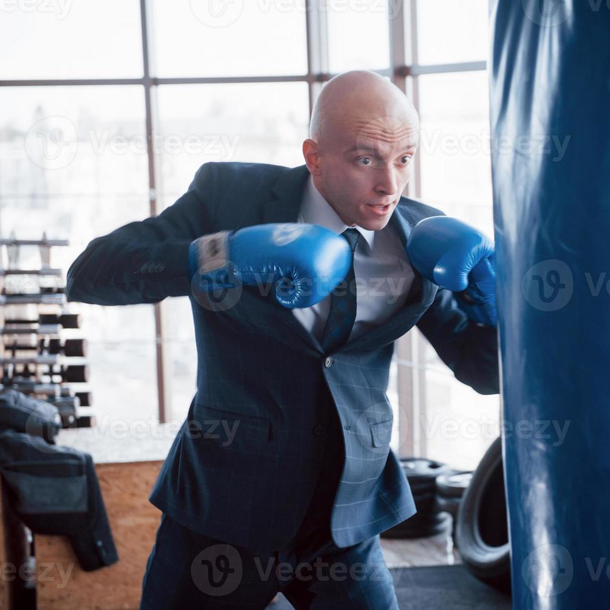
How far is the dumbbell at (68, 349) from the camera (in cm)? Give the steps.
Opposite edges: (46, 347), (85, 347)
True size ≈ 19.0 cm
Size in pixels = 85 - 46 = 39 px
Focal length ≈ 890 px
Distance from the camera = focal length · true size / size in pixels = 890 · 19.0 / 39 = 433.6 cm
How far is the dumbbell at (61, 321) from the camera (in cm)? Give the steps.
Opposite edges: (38, 321), (78, 321)
True size ≈ 20.2 cm
Size in pixels = 78 - 38 = 40 px
Distance from the camera = focal length · true size / size in pixels = 890 · 20.2 / 40 = 449.4 cm
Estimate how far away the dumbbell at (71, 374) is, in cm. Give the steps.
Opposite edges: (59, 374), (87, 373)
True size ≈ 14.1 cm
Size in pixels = √((87 - 59)² + (374 - 373)²) = 28 px
Distance from the camera = focal length · true size / size in pixels = 890 · 14.1 / 28 = 448.2 cm
